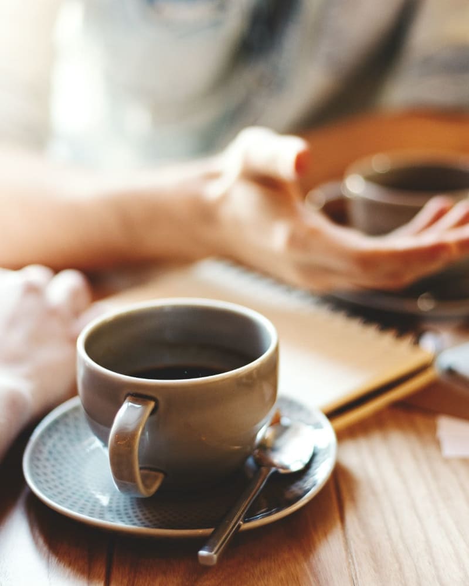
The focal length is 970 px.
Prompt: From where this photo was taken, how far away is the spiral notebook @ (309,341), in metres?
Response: Roughly 0.607 m from the viewpoint.

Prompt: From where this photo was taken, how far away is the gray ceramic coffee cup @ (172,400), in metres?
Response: Roughly 0.417 m from the viewpoint.

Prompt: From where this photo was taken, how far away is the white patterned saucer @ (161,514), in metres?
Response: Roughly 0.426 m from the viewpoint.

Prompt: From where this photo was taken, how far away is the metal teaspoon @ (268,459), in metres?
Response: Roughly 0.460 m from the viewpoint.

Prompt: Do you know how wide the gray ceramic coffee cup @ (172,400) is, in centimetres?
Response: I'd put it at 9.3 cm.

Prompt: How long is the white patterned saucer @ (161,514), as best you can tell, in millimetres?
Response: Around 135 mm, longest side.

